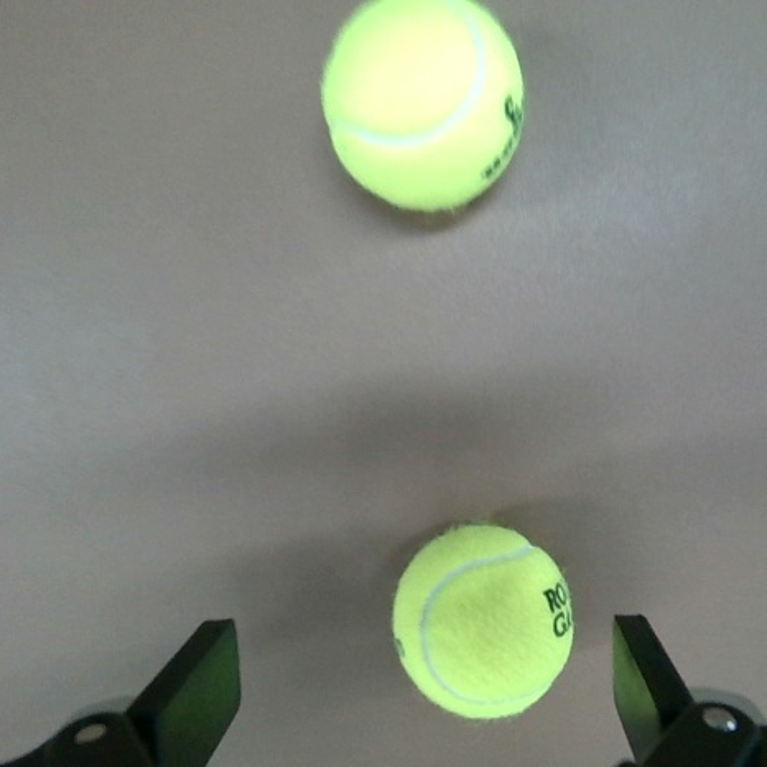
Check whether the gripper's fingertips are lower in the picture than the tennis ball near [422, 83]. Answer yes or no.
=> Yes
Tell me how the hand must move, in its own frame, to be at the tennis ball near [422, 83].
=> Left by 2 mm, then up by 149 mm, then forward by 42 mm
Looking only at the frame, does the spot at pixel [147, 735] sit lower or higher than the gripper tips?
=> Lower
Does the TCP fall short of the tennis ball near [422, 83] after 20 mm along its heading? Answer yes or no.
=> Yes
